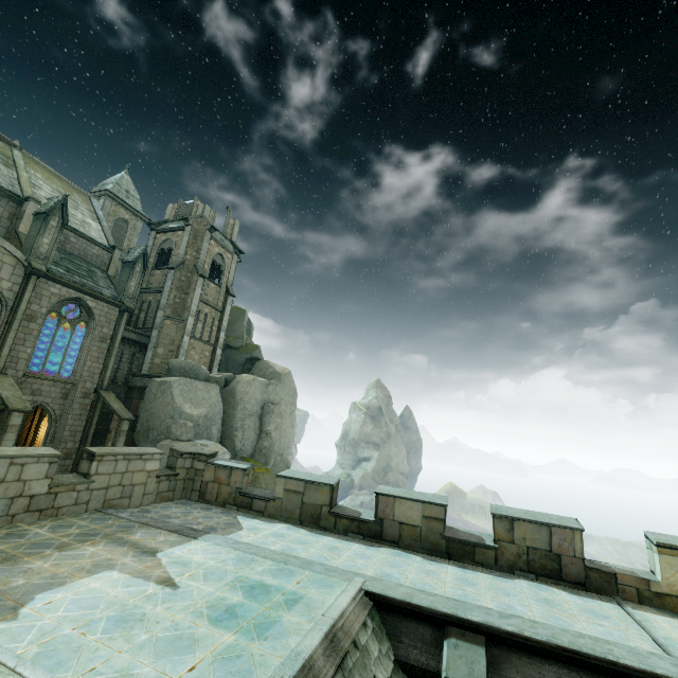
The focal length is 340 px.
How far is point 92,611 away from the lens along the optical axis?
5.38m

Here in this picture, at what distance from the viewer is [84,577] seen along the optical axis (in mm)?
6387

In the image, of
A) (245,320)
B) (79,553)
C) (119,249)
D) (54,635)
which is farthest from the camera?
(245,320)

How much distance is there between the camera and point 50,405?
2138 centimetres

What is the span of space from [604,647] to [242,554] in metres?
7.53

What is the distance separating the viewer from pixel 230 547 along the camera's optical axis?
8742 mm

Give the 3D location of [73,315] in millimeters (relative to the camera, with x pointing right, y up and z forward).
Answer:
(-20793, 1868, 26562)

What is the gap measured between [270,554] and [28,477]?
6663mm

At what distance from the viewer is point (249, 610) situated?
595cm

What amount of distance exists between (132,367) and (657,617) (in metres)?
30.4

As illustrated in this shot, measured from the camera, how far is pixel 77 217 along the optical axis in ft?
87.9

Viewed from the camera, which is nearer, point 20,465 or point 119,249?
point 20,465

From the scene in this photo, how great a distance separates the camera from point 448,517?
73438 mm

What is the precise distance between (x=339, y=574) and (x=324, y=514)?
3992 millimetres

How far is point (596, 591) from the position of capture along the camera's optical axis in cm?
891

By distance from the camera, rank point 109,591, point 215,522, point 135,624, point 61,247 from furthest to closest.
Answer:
point 61,247 > point 215,522 > point 109,591 > point 135,624

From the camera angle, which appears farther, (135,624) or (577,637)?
(577,637)

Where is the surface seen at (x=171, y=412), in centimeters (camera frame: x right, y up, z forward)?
(-1150, -504, 2322)

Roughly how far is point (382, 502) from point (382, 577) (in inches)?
118

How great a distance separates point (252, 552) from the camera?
28.1 ft

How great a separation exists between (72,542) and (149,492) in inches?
178

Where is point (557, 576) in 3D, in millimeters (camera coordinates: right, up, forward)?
(5969, -6489, 9250)

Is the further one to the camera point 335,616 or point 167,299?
point 167,299
